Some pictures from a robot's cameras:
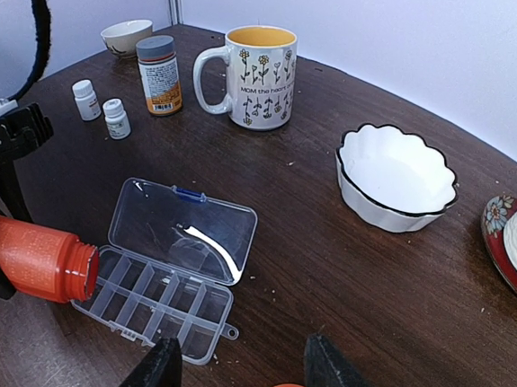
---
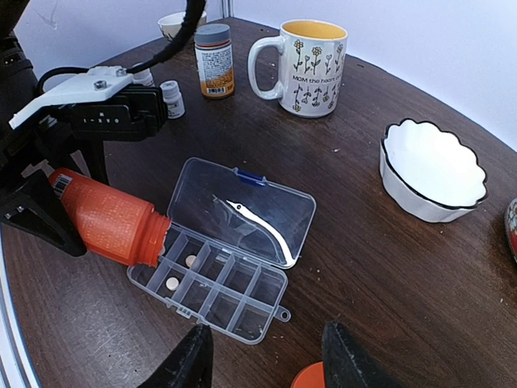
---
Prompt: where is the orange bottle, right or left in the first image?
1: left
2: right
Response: 1

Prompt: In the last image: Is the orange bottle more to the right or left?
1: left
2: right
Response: 1

